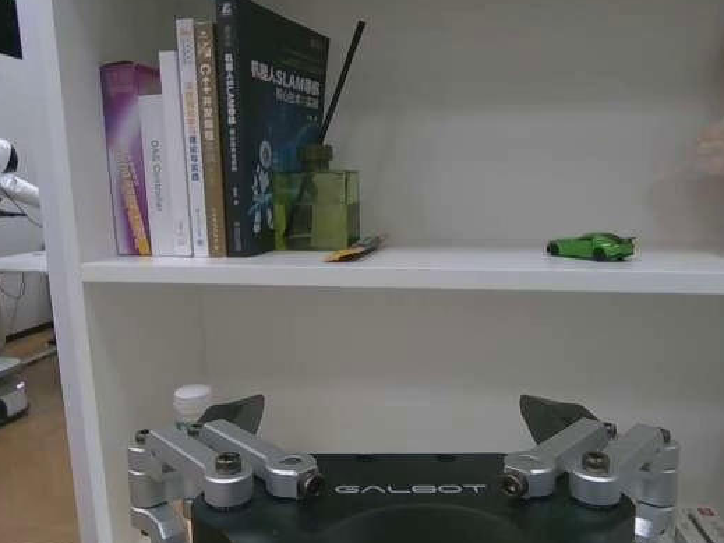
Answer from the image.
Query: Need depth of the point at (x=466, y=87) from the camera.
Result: 676 mm
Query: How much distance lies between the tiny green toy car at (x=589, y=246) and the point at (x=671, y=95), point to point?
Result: 264 mm
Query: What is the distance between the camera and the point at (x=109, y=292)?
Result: 601 mm
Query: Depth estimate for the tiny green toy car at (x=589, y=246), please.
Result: 504 mm
